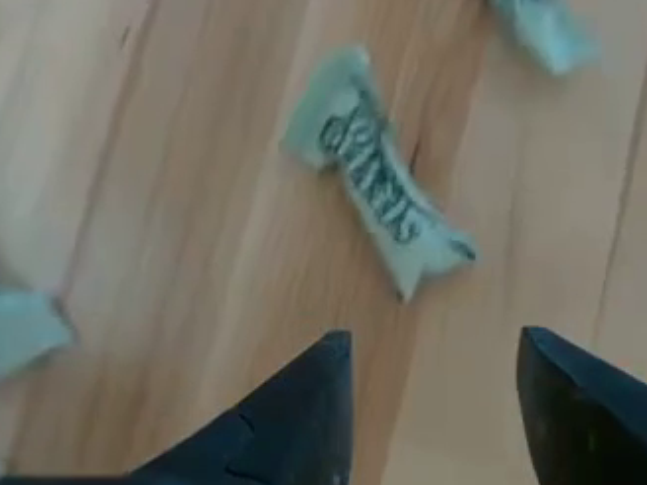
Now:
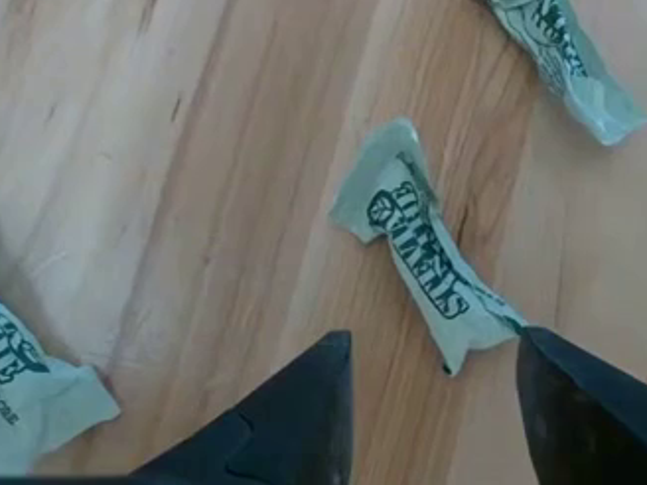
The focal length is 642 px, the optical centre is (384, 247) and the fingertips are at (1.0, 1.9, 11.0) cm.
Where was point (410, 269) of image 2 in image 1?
[362, 195]
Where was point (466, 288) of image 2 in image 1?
[419, 214]
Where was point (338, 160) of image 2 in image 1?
[290, 88]
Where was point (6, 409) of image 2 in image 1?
out of view
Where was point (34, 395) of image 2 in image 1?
out of view
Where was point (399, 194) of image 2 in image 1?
[351, 119]
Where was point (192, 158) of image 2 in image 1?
[141, 87]
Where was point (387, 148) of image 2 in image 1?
[339, 75]
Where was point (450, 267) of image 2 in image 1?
[403, 192]
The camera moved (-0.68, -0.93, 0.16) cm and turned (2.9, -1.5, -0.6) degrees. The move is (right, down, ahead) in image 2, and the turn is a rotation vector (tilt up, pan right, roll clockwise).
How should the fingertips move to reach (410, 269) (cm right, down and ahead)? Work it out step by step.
Same point in image 1: (362, 195)
Lens distortion: small
With the camera's turn undone = (362, 195) rotated by (-2.9, 1.5, 0.6) degrees = (379, 227)
Parallax in y = 227 - 269 = -42 px
Pixels from centre = 227 - 247 = -20 px
Depth = (focal length * move down - pixels from centre * move ahead) / parallax = (642 * (-0.93) - (-20) * 0.16) / (-42) = (-597.06 - (-3.2)) / (-42) = -593.86 / (-42) = 14.1 cm
Right of the camera = (x - centre x) * depth / focal length = (410 - 384) * 14.1 / 642 = 0.6 cm
Down from the camera = (y - centre y) * depth / focal length = (269 - 247) * 14.1 / 642 = 0.5 cm
From the fingertips = (right, down, depth) - fingertips = (0.6, 0.5, 14.1) - (1.0, 1.9, 11.0) = (-0.4, -1.4, 3.1) cm
Would the fingertips close on that exact spot? no
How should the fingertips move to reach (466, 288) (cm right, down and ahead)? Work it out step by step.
Same point in image 1: (419, 214)
Lens distortion: small
With the camera's turn undone = (419, 214) rotated by (-2.9, 1.5, 0.6) degrees = (436, 247)
Parallax in y = 247 - 288 = -41 px
Pixels from centre = 247 - 247 = 0 px
Depth = (focal length * move down - pixels from centre * move ahead) / parallax = (642 * (-0.93) - 0 * 0.16) / (-41) = (-597.06 - 0) / (-41) = -597.06 / (-41) = 14.6 cm
Right of the camera = (x - centre x) * depth / focal length = (466 - 384) * 14.6 / 642 = 1.9 cm
Down from the camera = (y - centre y) * depth / focal length = (288 - 247) * 14.6 / 642 = 0.9 cm
From the fingertips = (right, down, depth) - fingertips = (1.9, 0.9, 14.6) - (1.0, 1.9, 11.0) = (0.9, -1.0, 3.6) cm
Would the fingertips close on that exact spot? no
